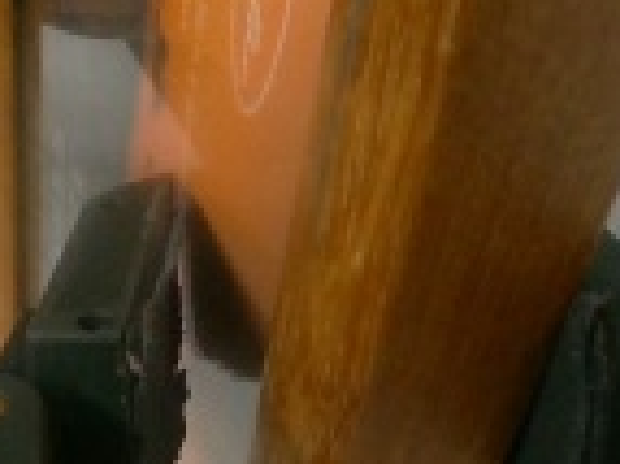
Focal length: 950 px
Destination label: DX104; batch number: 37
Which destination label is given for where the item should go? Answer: The item should go to DX104.
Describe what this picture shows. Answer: A blurry close-up shows a glossy brown wooden piece slanting beside a flat orange surface, with dark gripper parts at both sides.
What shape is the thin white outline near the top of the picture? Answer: A long, narrow oval
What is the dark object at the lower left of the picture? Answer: It looks like a dark gripper finger with a small hole in it.
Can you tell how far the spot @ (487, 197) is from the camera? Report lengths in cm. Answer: About 6.6 centimetres.
